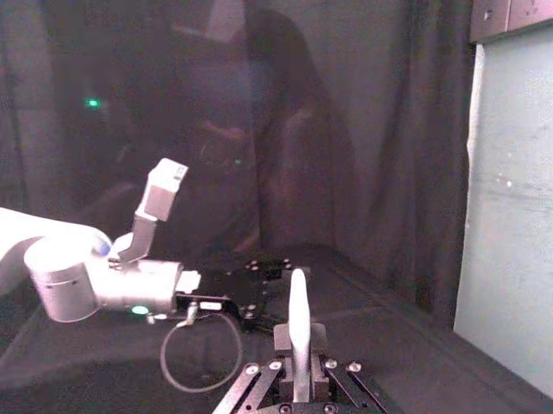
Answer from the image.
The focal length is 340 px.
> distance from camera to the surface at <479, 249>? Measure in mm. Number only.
794
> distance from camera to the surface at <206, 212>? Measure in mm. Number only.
825
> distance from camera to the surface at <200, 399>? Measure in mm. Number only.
374
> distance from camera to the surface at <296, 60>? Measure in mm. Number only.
767
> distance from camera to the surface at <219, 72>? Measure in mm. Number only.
746
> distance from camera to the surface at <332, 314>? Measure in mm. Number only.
550
